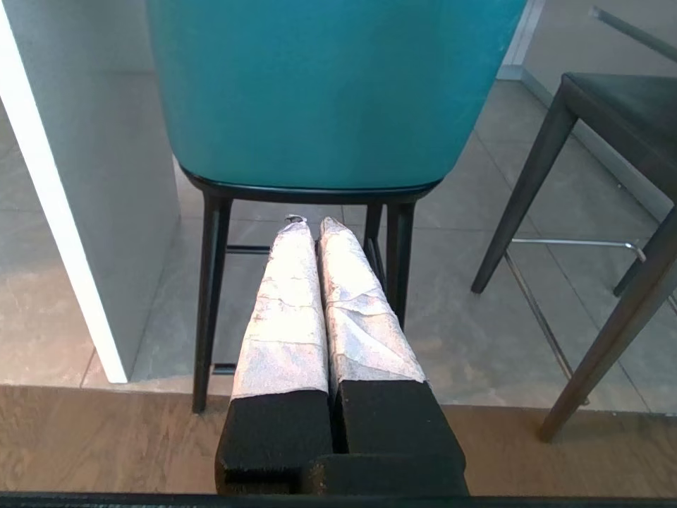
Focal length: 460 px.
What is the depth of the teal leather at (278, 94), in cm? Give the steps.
Real size: about 36.5 cm
Endpoints: (161, 94), (486, 94)
Apparent size = 486 - 161 = 325 px
Distance = focal length * real size / apparent size = 460 * 36.5 / 325 = 51.7 cm
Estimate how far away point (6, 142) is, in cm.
176.1
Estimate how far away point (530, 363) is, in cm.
108.2
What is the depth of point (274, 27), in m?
0.42
